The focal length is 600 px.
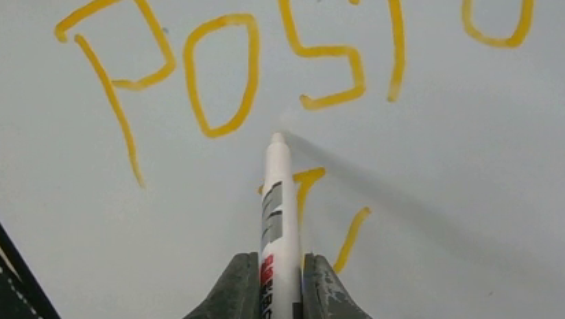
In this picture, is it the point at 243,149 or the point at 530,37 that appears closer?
the point at 530,37

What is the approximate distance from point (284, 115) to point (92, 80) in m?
0.068

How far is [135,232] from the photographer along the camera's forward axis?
0.761ft

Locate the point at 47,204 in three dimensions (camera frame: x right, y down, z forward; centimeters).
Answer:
(-9.1, 1.8, 23.1)

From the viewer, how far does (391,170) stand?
20.8cm

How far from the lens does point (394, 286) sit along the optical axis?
227 millimetres

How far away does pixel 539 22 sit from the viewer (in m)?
0.181

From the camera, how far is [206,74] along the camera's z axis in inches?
8.00

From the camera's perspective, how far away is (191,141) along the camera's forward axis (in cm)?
21.4

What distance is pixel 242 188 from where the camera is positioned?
0.219 m

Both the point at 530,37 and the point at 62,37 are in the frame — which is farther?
the point at 62,37

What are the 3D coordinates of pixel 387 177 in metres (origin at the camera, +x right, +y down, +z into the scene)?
(0.037, 0.006, 0.209)

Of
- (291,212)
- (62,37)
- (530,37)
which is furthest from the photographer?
(62,37)

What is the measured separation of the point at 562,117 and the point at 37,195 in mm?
191

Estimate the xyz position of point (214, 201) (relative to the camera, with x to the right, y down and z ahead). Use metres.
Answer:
(-0.025, 0.016, 0.223)

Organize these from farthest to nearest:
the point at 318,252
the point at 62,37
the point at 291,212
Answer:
the point at 318,252, the point at 62,37, the point at 291,212

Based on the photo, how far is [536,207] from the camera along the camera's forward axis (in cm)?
20.4

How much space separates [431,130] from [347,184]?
0.114ft

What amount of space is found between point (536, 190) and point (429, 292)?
0.056 meters

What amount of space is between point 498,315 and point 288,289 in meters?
0.143

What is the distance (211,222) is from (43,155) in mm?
67

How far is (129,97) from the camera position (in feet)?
0.689

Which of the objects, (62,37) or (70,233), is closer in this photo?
(62,37)
